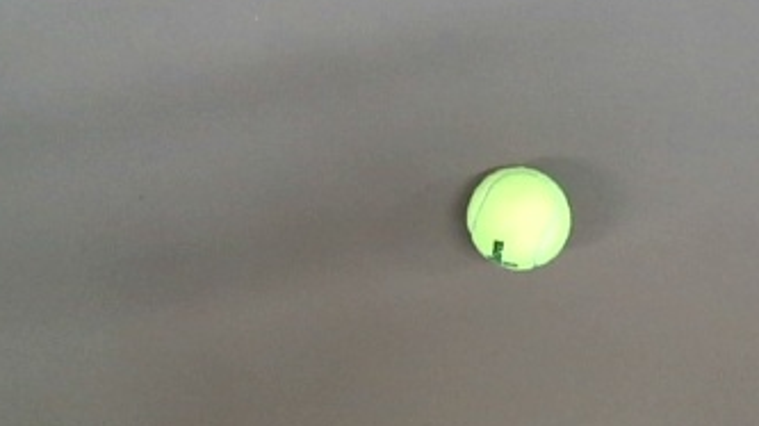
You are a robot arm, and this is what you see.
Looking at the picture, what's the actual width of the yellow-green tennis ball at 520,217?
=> 7 cm
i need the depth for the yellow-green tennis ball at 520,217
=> 55 cm
